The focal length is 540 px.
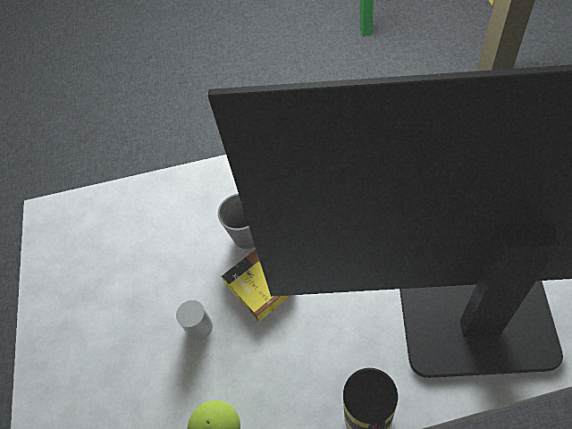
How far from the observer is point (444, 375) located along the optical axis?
2.467 feet

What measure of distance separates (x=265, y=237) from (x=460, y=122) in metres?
0.24

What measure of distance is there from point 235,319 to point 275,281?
0.655 feet

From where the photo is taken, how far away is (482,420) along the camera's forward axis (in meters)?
1.43

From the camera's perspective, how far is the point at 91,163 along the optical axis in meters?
2.06

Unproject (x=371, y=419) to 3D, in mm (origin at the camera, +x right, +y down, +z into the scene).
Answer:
(100, 240, 625)

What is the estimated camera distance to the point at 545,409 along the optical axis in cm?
142.1

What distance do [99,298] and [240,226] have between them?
9.98 inches

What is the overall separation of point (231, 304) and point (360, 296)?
203 mm

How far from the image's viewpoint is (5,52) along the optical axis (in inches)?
96.99

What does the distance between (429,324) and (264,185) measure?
0.42 meters

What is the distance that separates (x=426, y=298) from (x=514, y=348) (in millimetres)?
142

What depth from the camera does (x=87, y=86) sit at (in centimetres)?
229.4

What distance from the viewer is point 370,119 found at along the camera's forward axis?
42.5 cm

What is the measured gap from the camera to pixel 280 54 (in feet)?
7.50

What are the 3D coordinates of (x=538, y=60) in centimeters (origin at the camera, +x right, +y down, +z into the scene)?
(102.1, -62.4, 212.1)

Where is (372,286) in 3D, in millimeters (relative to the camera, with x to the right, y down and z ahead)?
(111, 93, 688)

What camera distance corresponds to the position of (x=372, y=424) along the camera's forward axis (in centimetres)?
62.7
